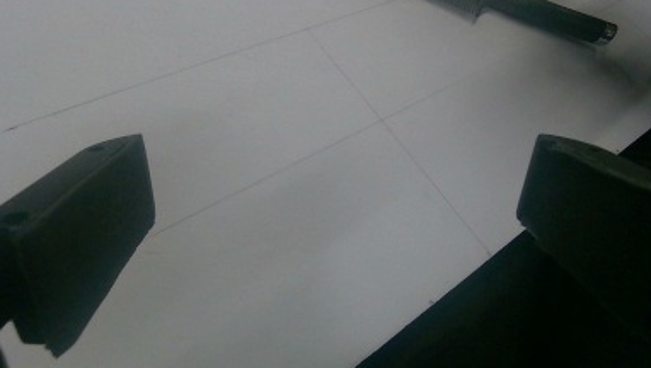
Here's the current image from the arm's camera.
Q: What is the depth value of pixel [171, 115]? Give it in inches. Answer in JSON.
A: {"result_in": 8.5}
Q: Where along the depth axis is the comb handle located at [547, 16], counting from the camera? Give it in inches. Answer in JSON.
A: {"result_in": 12.6}
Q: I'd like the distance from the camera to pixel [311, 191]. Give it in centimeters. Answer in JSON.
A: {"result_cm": 21.4}
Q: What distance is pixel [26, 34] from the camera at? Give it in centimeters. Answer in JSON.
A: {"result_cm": 22.0}
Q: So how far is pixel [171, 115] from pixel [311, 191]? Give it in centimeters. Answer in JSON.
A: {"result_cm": 9.5}
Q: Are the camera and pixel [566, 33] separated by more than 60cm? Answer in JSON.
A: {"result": false}
